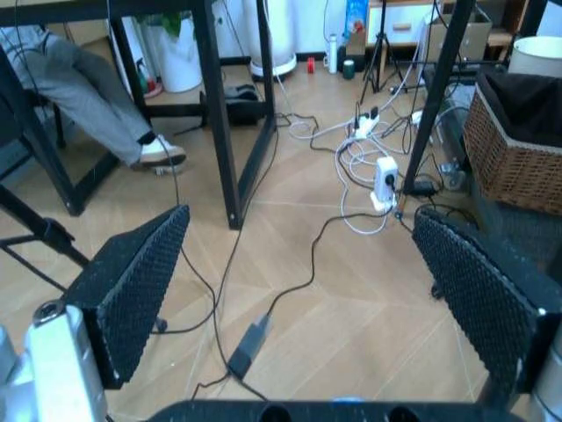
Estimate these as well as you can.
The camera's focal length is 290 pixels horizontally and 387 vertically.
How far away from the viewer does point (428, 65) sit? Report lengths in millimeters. Around 1931 millimeters.
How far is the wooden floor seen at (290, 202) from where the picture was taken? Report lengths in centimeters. Somewhere near 135.2 centimeters.
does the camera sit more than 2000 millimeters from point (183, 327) no
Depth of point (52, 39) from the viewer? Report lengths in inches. That's 53.1 inches.
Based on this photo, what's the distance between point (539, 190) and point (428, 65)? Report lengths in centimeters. approx 121.3 centimeters
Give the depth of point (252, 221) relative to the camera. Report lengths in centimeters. About 128.4 centimeters from the camera.
